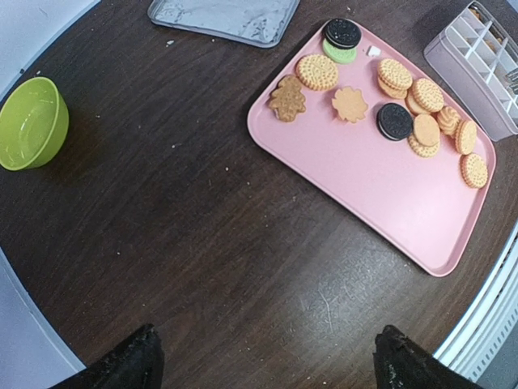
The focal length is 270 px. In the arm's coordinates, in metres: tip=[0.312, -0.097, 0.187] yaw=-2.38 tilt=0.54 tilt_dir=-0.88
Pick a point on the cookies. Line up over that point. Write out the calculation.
Cookies: at (426, 129)
Going straight down, the gripper lands at: (260, 275)
Gap right in the image ≈ 0.198 m
Gap up in the image ≈ 0.164 m
Image right, in the arm's axes = (cos(yaw), sin(yaw)) = (cos(-2.38), sin(-2.38)) = (-0.724, -0.690)
Image up, in the arm's axes = (-sin(yaw), cos(yaw)) = (0.690, -0.724)
Move = gap right × image right + gap up × image up = 0.198 × (-0.724, -0.690) + 0.164 × (0.690, -0.724) = (-0.030, -0.255) m
Goal = tip + move = (0.312, -0.097) + (-0.030, -0.255) = (0.282, -0.352) m
Length of the move = √((-0.030)² + (-0.255)²) = 0.257 m
Lined up before moving (within 0.02 m)? 0.257 ≥ 0.02, so no
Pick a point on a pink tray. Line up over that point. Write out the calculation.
Pink tray: at (357, 194)
Going straight down, the gripper lands at: (260, 275)
Gap right in the image ≈ 0.104 m
Gap up in the image ≈ 0.085 m
Image right, in the arm's axes = (cos(yaw), sin(yaw)) = (cos(-2.38), sin(-2.38)) = (-0.724, -0.690)
Image up, in the arm's axes = (-sin(yaw), cos(yaw)) = (0.690, -0.724)
Move = gap right × image right + gap up × image up = 0.104 × (-0.724, -0.690) + 0.085 × (0.690, -0.724) = (-0.017, -0.133) m
Goal = tip + move = (0.312, -0.097) + (-0.017, -0.133) = (0.295, -0.230) m
Length of the move = √((-0.017)² + (-0.133)²) = 0.134 m
Lined up before moving (within 0.02 m)? 0.134 ≥ 0.02, so no
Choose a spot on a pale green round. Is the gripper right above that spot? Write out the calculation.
Pale green round: at (340, 53)
Going straight down, the gripper lands at: (260, 275)
Gap right in the image ≈ 0.094 m
Gap up in the image ≈ 0.256 m
Image right, in the arm's axes = (cos(yaw), sin(yaw)) = (cos(-2.38), sin(-2.38)) = (-0.724, -0.690)
Image up, in the arm's axes = (-sin(yaw), cos(yaw)) = (0.690, -0.724)
Move = gap right × image right + gap up × image up = 0.094 × (-0.724, -0.690) + 0.256 × (0.690, -0.724) = (0.109, -0.250) m
Goal = tip + move = (0.312, -0.097) + (0.109, -0.250) = (0.421, -0.347) m
Length of the move = √(0.109² + (-0.250)²) = 0.273 m
Lined up (within 0.02 m)? 0.273 ≥ 0.02, so no
